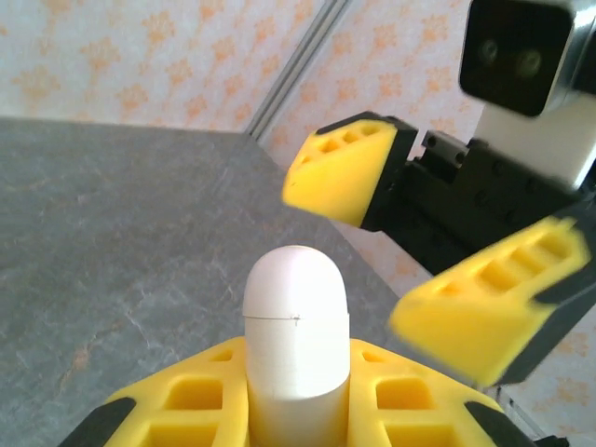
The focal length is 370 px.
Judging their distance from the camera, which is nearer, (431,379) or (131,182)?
(431,379)

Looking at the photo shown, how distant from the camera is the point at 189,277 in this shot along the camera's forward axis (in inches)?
18.02

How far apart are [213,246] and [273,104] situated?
1.526 feet

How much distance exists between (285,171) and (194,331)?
55.6 centimetres

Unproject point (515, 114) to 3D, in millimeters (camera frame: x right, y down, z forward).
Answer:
(89, -44, 146)

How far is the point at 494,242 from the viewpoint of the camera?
0.532ft

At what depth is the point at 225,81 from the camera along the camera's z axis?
2.409ft

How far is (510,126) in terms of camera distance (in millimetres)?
160

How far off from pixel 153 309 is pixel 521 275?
0.37 metres

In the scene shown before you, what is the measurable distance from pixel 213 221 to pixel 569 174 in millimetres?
479

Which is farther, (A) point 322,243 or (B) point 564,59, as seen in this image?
(A) point 322,243

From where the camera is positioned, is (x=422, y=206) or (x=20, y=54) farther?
(x=20, y=54)

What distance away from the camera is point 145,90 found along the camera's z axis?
62.0 cm

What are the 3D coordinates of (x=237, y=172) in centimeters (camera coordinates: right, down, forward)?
(-10.8, -10.1, 71.6)

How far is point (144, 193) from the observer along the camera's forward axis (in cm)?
52.0

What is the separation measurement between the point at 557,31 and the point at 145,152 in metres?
0.57

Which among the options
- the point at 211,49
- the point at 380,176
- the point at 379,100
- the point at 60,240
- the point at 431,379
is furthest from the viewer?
the point at 379,100

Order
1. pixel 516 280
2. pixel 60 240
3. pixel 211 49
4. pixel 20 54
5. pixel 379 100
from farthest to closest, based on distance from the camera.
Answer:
pixel 379 100
pixel 211 49
pixel 20 54
pixel 60 240
pixel 516 280

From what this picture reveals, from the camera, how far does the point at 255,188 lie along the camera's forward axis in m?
0.71

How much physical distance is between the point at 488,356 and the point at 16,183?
0.48m

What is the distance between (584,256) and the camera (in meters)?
0.11

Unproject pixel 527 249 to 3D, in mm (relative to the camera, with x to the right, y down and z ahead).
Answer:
(73, 8, 113)

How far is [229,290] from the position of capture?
1.584 feet
